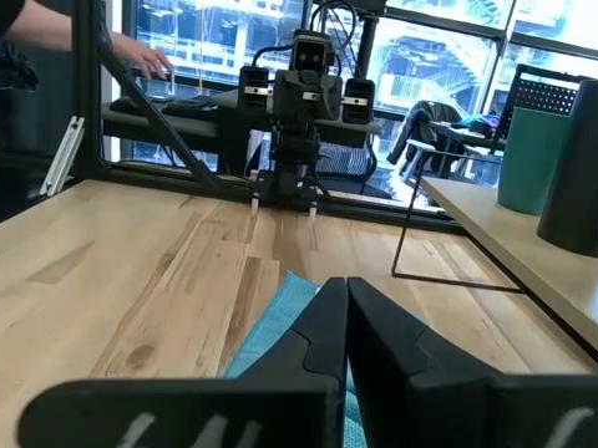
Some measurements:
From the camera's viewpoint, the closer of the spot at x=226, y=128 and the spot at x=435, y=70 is the spot at x=226, y=128.
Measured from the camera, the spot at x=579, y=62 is 11.8 feet away.
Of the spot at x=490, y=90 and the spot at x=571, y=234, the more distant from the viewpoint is the spot at x=490, y=90.
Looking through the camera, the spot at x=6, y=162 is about 2.5 feet away.
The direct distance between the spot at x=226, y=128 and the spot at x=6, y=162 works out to 1.6 feet.
